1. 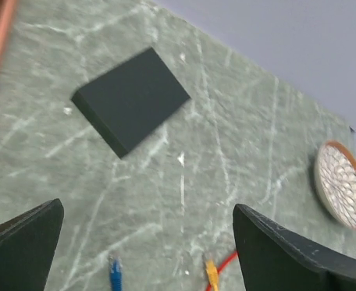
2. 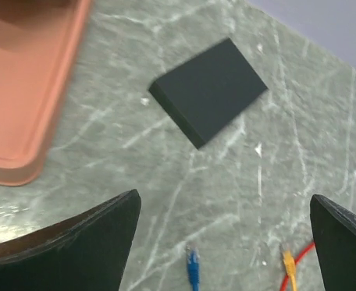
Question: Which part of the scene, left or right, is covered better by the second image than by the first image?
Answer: left

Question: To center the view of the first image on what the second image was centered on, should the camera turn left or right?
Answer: left

